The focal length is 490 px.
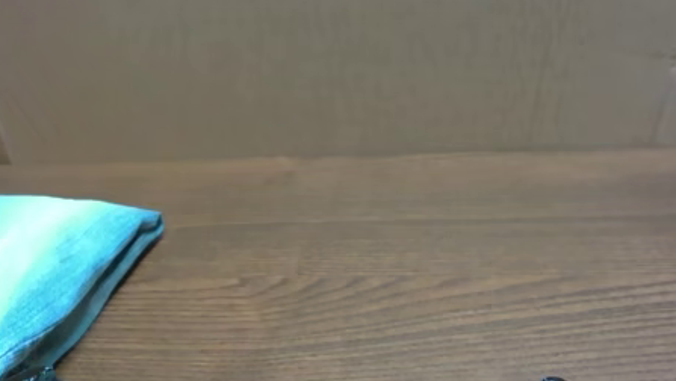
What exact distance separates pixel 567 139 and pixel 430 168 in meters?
0.18

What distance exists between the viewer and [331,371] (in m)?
0.31

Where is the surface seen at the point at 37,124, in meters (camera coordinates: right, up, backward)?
(-0.384, 0.085, -0.603)

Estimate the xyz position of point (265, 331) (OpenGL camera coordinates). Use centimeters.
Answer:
(-5.2, -10.1, -34.3)

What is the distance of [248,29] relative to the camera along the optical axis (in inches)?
21.98

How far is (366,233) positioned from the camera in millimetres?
459

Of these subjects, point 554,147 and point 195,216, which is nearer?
point 195,216

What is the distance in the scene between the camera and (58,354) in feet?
1.02

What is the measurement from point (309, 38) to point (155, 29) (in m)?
0.18

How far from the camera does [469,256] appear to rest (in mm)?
424

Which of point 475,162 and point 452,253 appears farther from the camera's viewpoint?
point 475,162

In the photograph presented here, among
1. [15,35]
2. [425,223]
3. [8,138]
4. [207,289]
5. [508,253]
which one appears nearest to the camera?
[207,289]

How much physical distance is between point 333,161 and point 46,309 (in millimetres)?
380

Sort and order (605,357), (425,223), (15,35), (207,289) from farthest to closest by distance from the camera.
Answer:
(15,35)
(425,223)
(207,289)
(605,357)

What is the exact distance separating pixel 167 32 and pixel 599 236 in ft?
1.61

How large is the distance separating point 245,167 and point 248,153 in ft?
0.09

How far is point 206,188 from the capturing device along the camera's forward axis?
0.55 meters

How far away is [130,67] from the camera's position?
0.57m

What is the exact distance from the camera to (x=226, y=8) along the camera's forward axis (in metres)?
0.55

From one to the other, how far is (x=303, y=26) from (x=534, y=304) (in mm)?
377

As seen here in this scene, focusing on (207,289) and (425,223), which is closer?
(207,289)

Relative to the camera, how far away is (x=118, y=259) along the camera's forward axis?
1.241ft

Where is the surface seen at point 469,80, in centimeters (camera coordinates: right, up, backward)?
(15.1, 12.6, -59.0)
